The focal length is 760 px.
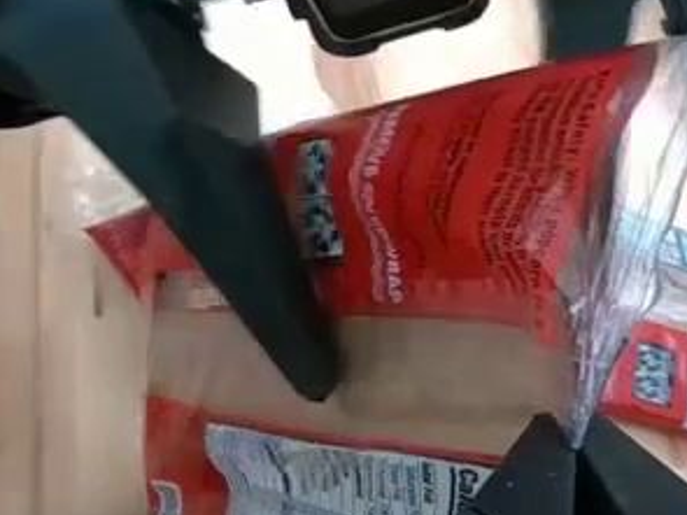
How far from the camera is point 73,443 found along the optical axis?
0.743 ft

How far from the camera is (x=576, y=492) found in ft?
0.265

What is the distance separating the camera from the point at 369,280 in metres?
0.127

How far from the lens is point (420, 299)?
119 millimetres

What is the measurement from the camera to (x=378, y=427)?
0.428 ft

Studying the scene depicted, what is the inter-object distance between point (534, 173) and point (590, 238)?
1.3 centimetres

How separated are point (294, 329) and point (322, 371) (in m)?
0.010

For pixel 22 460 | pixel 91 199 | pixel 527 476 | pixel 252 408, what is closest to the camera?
pixel 527 476

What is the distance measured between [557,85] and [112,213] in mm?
195

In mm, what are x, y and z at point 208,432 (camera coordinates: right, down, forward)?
(-30, 40, 180)

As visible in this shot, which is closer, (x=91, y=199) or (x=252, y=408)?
(x=252, y=408)

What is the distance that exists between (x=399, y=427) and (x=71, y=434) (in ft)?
0.441

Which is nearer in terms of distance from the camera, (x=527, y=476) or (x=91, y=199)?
(x=527, y=476)

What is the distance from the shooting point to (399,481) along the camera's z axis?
12.6 centimetres

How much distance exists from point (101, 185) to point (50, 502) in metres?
0.105

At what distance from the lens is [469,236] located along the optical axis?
0.359ft

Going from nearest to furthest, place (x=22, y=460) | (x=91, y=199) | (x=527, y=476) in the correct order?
(x=527, y=476) → (x=22, y=460) → (x=91, y=199)

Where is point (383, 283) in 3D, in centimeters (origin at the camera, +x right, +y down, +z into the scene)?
(0.7, 0.4, 12.5)

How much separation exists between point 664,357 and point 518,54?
17.3cm

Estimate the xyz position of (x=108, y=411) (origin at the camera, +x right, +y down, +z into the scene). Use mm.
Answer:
(-67, 45, 234)

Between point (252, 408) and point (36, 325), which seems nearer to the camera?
point (252, 408)

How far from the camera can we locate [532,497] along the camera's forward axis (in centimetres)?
7.4

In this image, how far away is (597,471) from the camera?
0.078 metres
